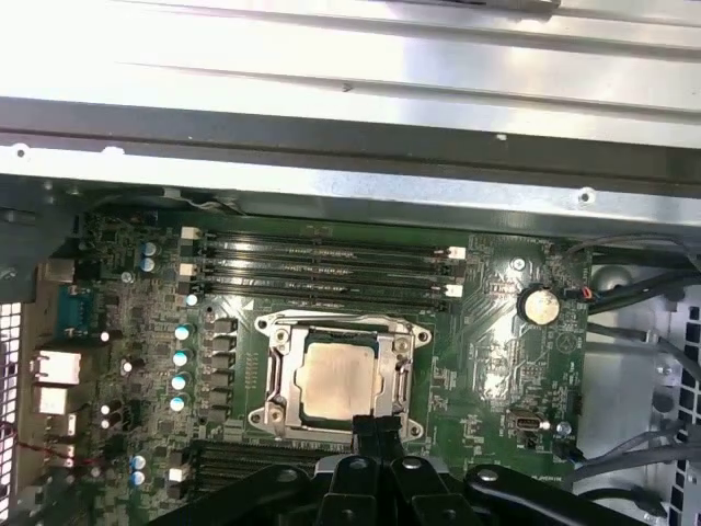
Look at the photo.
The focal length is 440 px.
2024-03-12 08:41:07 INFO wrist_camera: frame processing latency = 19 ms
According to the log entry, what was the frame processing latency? The recorded frame processing latency was 19 ms.
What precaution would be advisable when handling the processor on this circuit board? One should discharge static electricity beforehand and hold the processor only by its edges.
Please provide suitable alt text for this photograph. A black gripper reaches over a green motherboard with an exposed processor inside an open metal chassis.
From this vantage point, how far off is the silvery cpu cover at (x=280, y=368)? Approximately 0.250 metres.
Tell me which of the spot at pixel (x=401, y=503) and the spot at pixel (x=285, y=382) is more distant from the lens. The spot at pixel (x=285, y=382).
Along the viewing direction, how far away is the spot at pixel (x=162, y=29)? Approximately 0.277 metres.
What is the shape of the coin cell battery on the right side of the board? A flat, round disc
